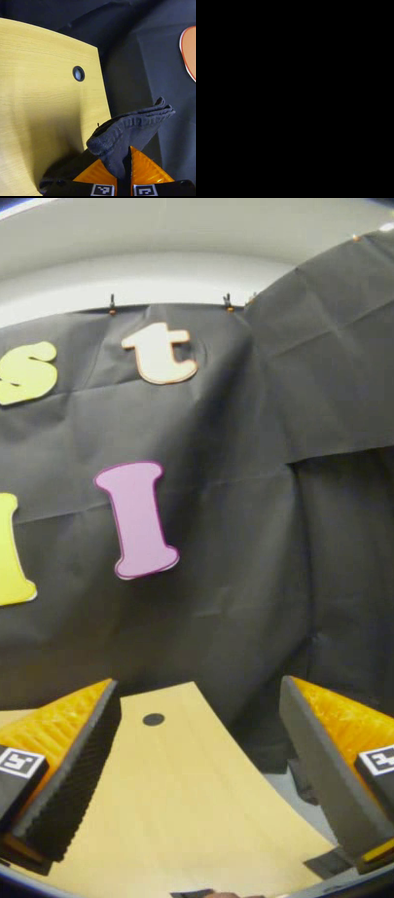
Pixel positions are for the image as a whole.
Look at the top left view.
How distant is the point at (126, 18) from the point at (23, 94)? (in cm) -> 46.9 centimeters.
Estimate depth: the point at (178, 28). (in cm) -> 31.3 centimeters.
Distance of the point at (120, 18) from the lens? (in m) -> 0.430 meters.
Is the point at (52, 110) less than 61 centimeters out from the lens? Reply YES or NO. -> YES.
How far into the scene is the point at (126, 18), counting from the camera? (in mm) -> 416 millimeters.
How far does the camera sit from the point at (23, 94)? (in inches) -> 9.4 inches.
